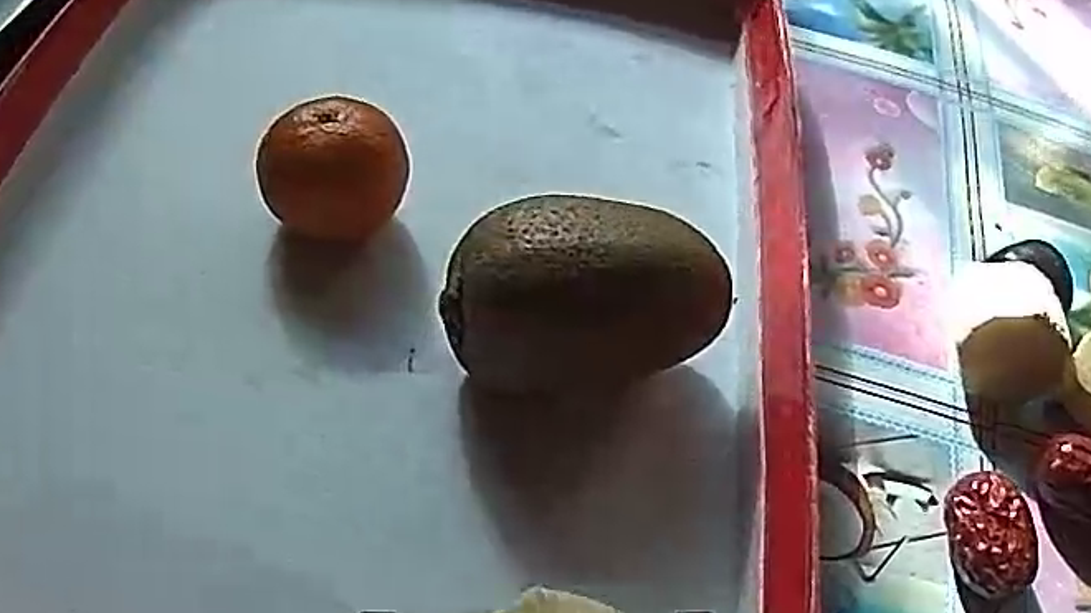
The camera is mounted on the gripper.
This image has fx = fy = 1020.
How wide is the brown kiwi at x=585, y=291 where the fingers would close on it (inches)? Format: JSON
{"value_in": 1.6}
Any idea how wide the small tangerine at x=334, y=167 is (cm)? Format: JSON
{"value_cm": 3.6}
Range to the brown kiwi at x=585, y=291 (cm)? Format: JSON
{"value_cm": 19.6}
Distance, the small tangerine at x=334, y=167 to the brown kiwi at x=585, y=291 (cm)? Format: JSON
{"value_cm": 7.0}
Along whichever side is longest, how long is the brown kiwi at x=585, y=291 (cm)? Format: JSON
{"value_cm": 6.1}
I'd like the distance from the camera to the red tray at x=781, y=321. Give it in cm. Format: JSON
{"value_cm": 22.2}
